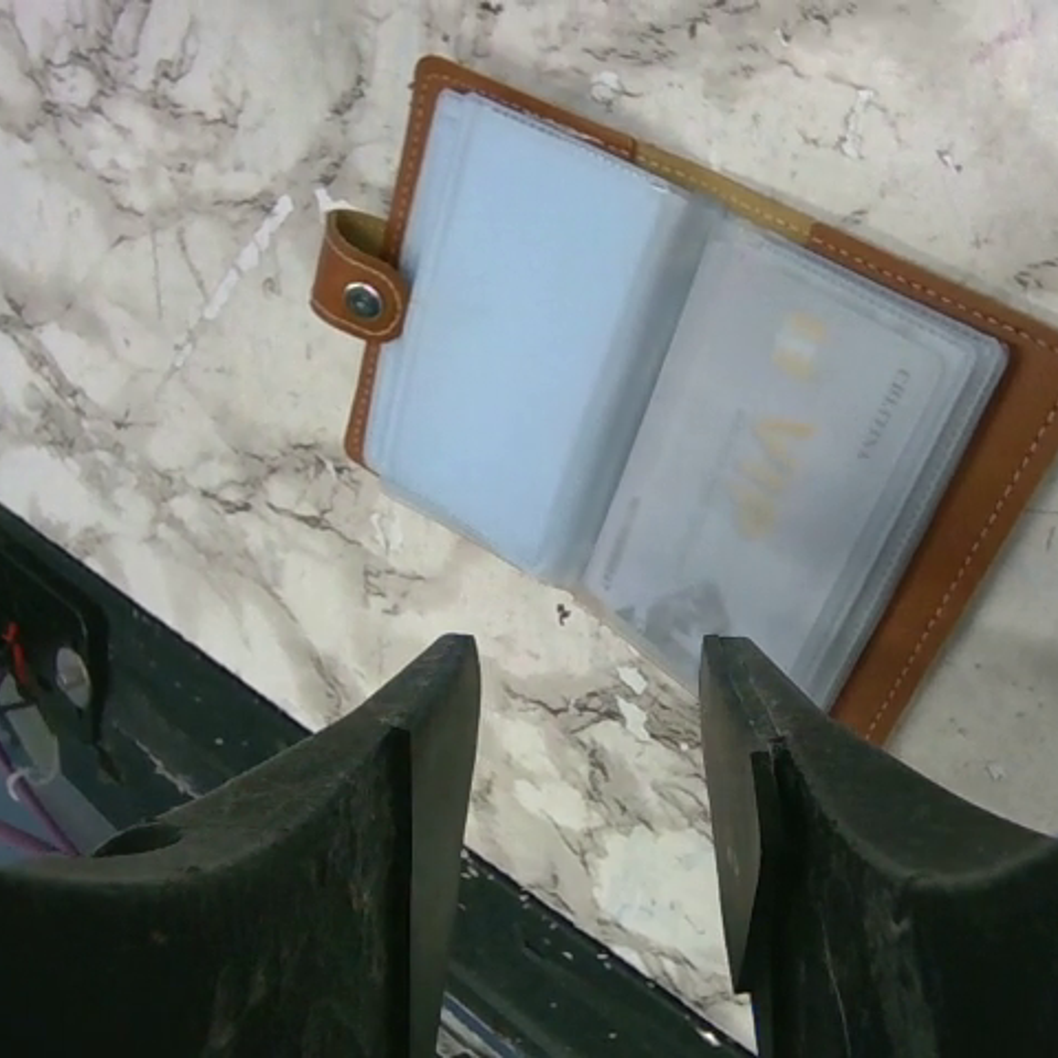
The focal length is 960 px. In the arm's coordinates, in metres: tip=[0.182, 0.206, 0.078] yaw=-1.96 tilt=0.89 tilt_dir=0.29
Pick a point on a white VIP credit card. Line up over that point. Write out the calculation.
White VIP credit card: pixel (812, 380)
Going straight down, the gripper lands at: (770, 574)
Offset right in the picture ~ 0.008 m
Offset up in the picture ~ 0.039 m
Picture right, in the arm's axes = (cos(yaw), sin(yaw)) = (cos(-1.96), sin(-1.96)) = (-0.379, -0.925)
Picture up, in the arm's axes = (-sin(yaw), cos(yaw)) = (0.925, -0.379)
Move = offset right * picture right + offset up * picture up = 0.008 * (-0.379, -0.925) + 0.039 * (0.925, -0.379) = (0.033, -0.022) m
New position = tip + move = (0.182, 0.206) + (0.033, -0.022) = (0.215, 0.184) m
Length of the move = sqrt(0.033**2 + (-0.022)**2) = 0.040 m
Already lined up (within 0.02 m)? 0.040 >= 0.02, so no
